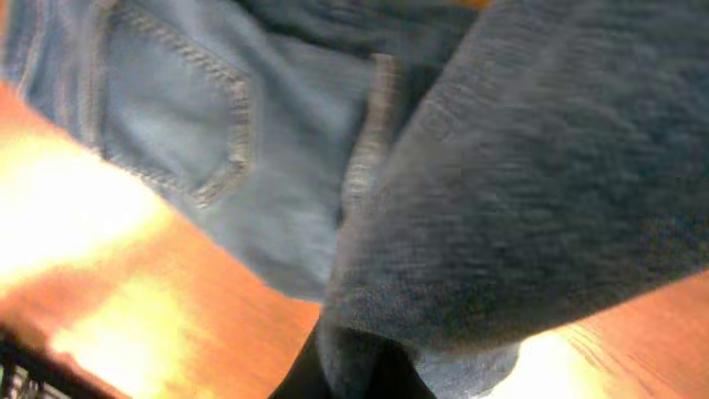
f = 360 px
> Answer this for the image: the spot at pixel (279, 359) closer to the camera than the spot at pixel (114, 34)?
no
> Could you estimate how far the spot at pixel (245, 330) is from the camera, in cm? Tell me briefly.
Maybe 36.3 cm.
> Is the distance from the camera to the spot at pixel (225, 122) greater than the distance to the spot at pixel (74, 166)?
no
